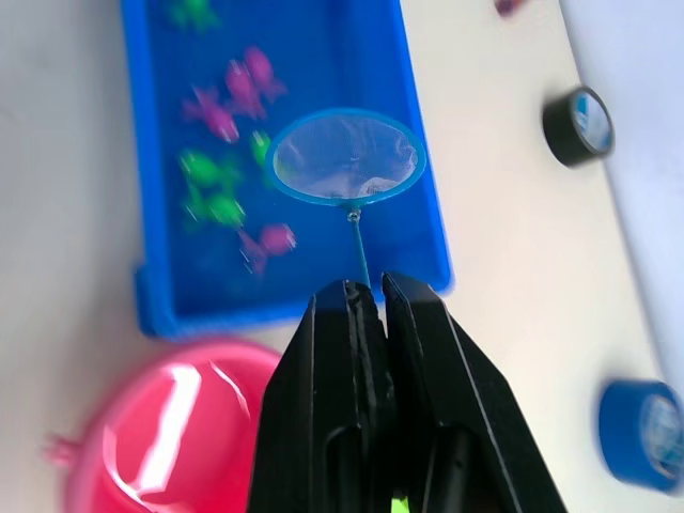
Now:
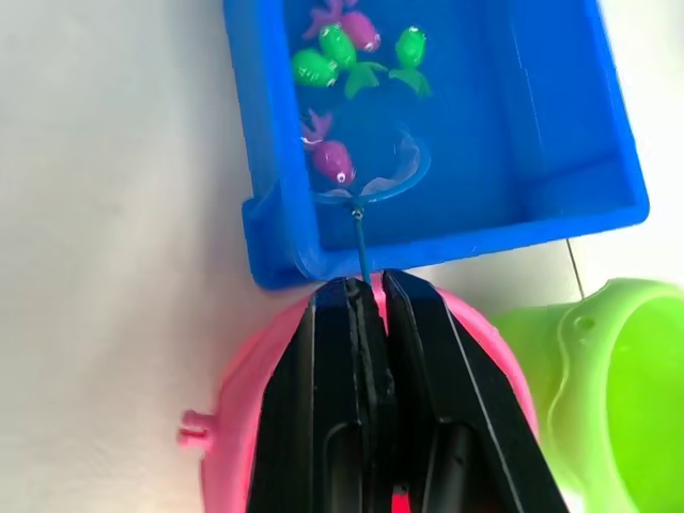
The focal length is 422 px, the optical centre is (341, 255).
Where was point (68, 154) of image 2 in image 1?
out of view
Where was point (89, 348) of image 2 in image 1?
out of view
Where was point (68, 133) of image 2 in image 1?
out of view
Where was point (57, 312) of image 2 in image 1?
out of view
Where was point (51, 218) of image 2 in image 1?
out of view
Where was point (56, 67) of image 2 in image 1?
out of view
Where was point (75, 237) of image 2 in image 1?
out of view
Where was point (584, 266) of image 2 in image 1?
hidden
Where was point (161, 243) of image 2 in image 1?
[40, 258]
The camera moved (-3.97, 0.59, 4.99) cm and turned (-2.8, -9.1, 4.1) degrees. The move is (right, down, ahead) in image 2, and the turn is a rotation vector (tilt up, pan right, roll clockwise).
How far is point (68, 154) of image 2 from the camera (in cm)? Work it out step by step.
In image 1: out of view, so can't triangulate
Depth: about 17.7 cm
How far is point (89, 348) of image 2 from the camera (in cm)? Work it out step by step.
In image 1: out of view, so can't triangulate
Depth: about 17.0 cm
